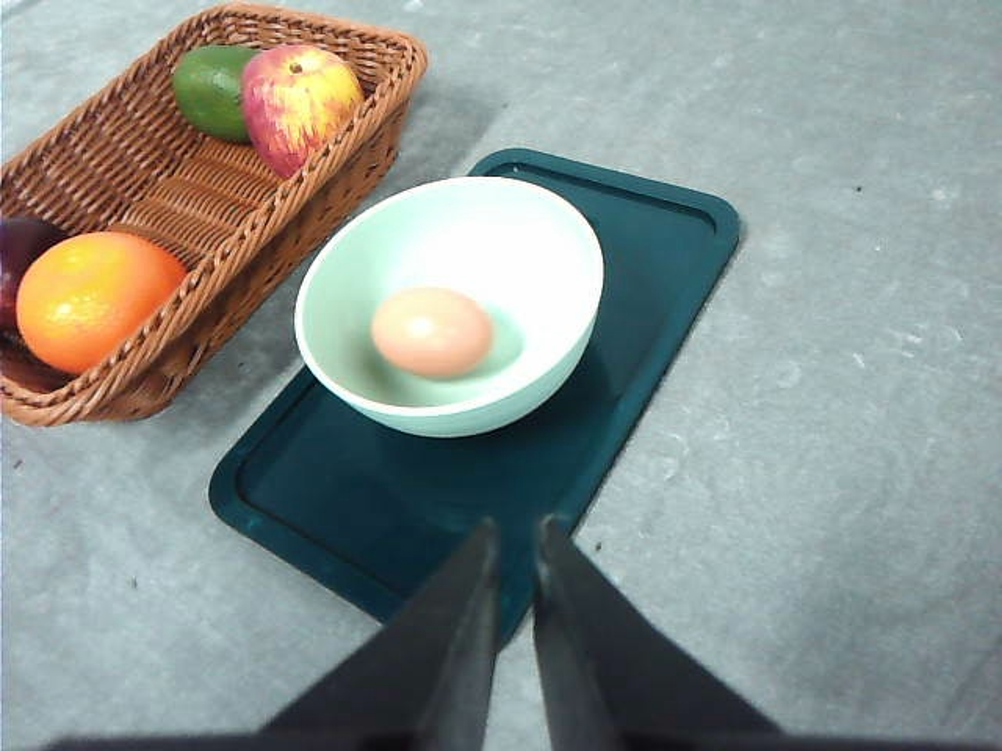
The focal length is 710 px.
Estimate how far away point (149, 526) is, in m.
0.330
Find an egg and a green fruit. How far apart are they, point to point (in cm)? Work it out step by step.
Egg: at (432, 332), depth ~ 31.2 cm
Green fruit: at (212, 88), depth ~ 43.0 cm
Difference in the image plane ~ 21.3 cm
Depth difference = 43.0 - 31.2 = 11.8 cm
Distance = sqrt(difference in the image plane**2 + depth difference**2) = sqrt(21.3**2 + 11.8**2) = 24.4 cm
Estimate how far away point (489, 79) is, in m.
0.492
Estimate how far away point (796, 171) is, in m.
0.393
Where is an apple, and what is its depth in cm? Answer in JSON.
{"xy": [299, 100], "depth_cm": 38.2}
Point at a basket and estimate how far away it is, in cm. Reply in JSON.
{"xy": [188, 204], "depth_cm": 45.1}
